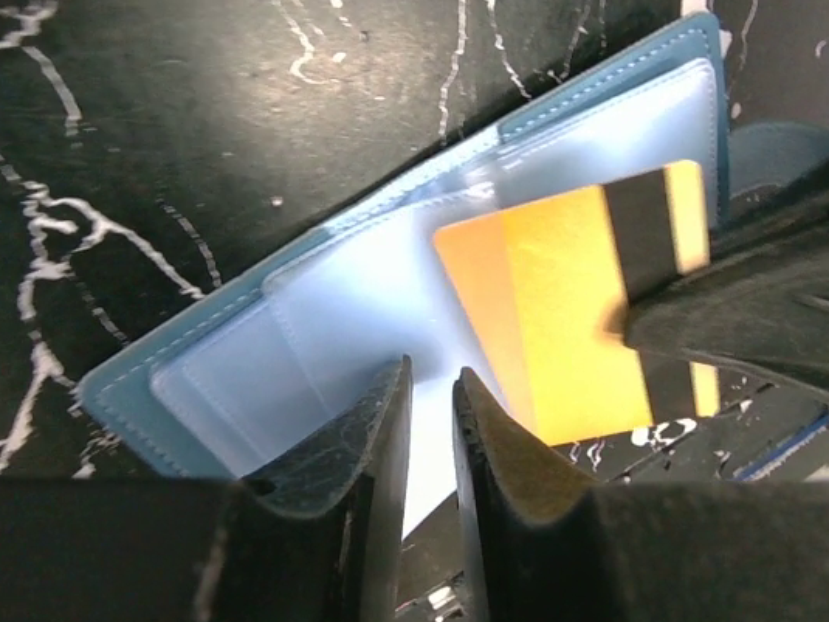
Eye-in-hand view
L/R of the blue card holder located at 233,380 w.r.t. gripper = left
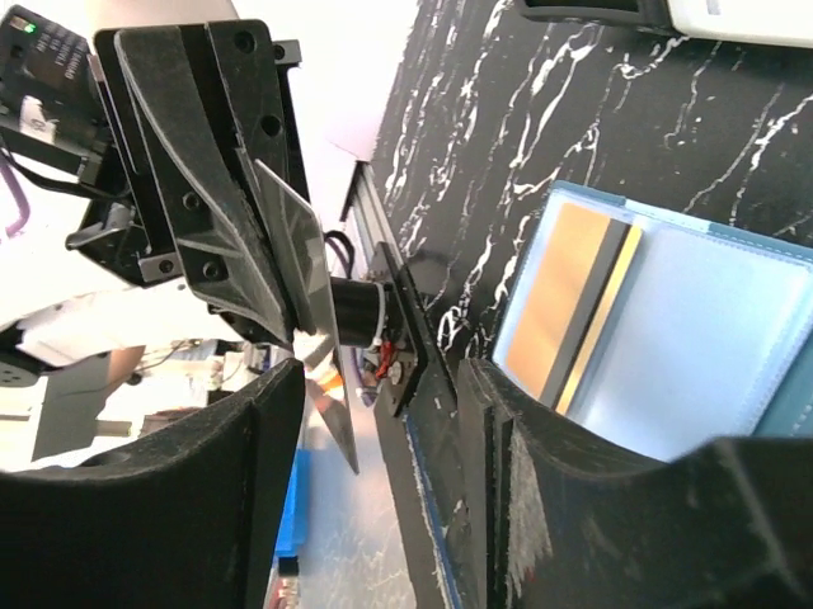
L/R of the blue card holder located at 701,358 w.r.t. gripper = right
